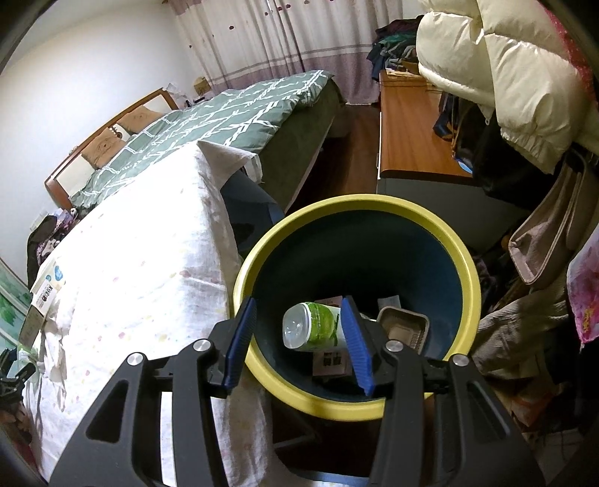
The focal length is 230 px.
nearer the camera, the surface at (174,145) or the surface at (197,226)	the surface at (197,226)
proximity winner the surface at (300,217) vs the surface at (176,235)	the surface at (176,235)
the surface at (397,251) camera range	27 cm
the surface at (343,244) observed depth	30 cm
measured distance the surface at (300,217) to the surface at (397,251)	13 cm
